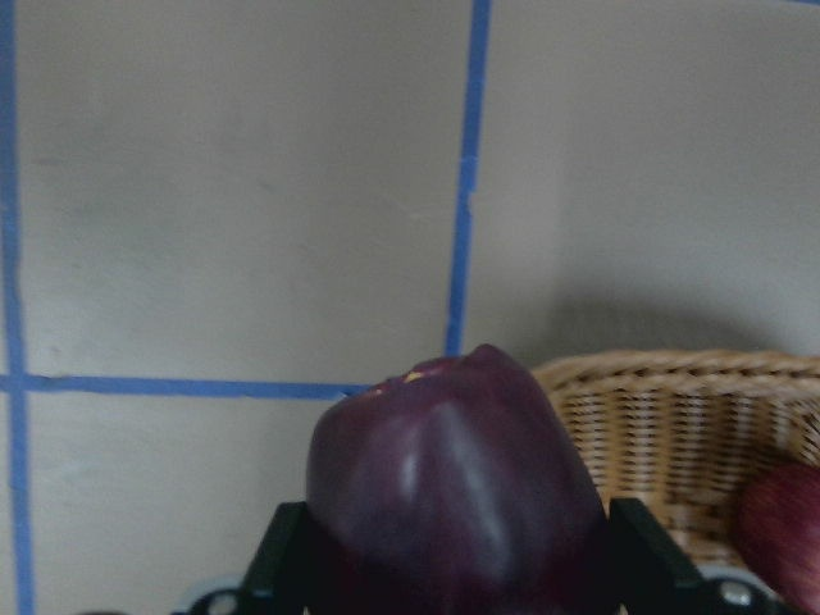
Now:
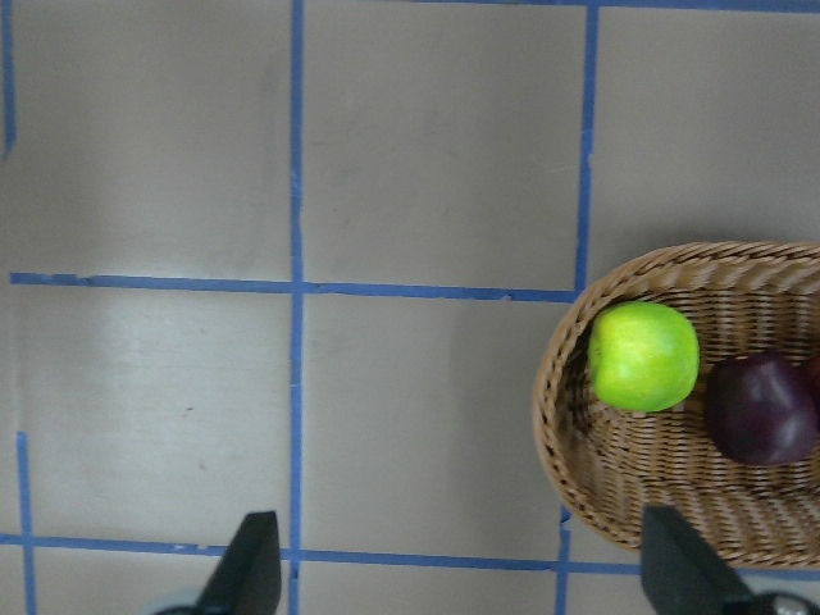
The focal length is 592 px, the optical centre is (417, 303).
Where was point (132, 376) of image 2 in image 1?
out of view
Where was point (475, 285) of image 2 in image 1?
[298, 379]
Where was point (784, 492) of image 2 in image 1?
out of view
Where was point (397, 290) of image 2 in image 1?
[178, 386]
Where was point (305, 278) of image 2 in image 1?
[30, 370]
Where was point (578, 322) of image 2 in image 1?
hidden
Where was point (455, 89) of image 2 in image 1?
[264, 81]
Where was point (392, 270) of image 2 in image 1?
[169, 358]
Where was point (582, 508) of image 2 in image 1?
out of view
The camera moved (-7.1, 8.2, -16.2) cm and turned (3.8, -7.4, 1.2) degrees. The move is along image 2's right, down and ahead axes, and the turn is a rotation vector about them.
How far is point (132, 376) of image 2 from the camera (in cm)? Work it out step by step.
Match in image 1: out of view, so can't triangulate
Depth ≈ 51.5 cm
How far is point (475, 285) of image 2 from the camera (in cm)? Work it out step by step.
Match in image 1: (298, 379)
Lens distortion: small
Corrected for the turn = (298, 379) rotated by (-3.8, 7.4, -1.2) degrees = (377, 419)
Shift in y = 419 - 285 = 134 px
Pixels from centre = 419 - 303 = 116 px
Depth = (focal length · move down - pixels from centre · move ahead) / shift = (592 · 8.2 - 116 · (-16.2)) / 134 = (4854.4 - (-1879.2)) / 134 = 6733.6 / 134 = 50.3 cm
